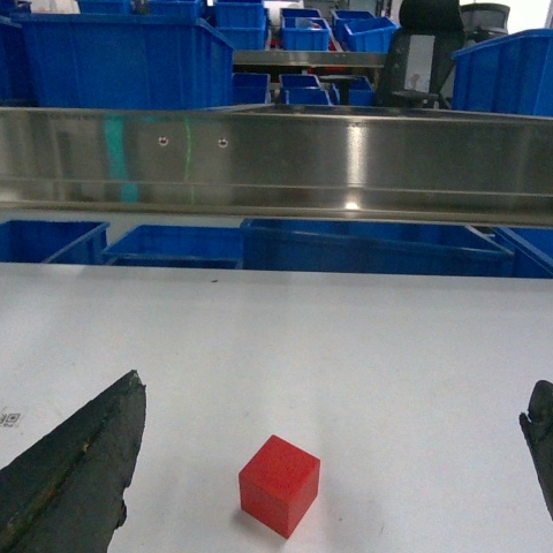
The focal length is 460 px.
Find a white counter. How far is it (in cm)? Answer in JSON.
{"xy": [399, 346], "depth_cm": 42.0}
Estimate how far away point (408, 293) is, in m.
0.503
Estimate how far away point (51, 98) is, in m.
0.892
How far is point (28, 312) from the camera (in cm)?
45.8
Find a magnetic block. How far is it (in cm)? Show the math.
Position in the image: (279, 486)
Opposite edges: (256, 517), (301, 449)
Size in the image = sqrt((301 - 256)**2 + (517 - 449)**2) = 82 px
Actual size ~ 4.7 cm
Distance = focal length * actual size / size in the image = 460 * 4.7 / 82 = 26.4 cm
